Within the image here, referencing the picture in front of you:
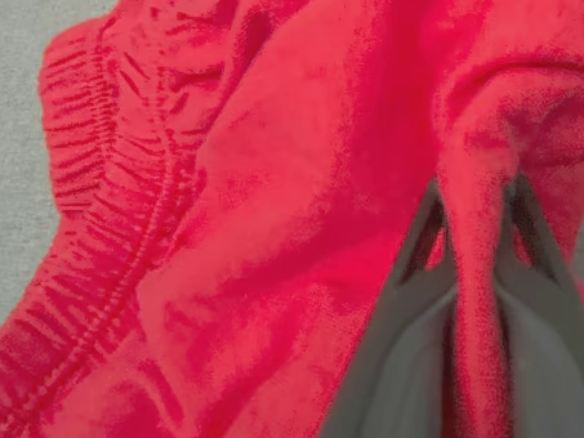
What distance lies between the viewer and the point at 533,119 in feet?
0.268

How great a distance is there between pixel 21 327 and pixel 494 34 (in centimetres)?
11.8

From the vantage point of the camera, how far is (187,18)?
139 millimetres

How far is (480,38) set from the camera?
84 millimetres

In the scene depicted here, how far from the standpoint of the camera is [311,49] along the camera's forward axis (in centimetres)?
10.2

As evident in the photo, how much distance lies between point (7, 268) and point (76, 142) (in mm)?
99

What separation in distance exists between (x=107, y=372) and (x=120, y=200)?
3.6cm

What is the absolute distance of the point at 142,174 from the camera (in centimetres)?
14.9

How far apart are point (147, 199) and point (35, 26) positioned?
0.157m

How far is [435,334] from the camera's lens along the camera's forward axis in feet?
0.231

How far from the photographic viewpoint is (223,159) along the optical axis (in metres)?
0.120

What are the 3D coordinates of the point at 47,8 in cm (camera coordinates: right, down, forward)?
(-9.4, -8.3, 26.6)

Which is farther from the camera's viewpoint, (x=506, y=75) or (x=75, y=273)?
(x=75, y=273)

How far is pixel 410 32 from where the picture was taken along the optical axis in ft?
0.307

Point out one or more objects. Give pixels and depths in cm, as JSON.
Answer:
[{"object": "red fabric", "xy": [350, 62], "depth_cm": 9.8}]

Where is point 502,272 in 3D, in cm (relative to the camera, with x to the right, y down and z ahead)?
(2.4, 0.7, 7.2)
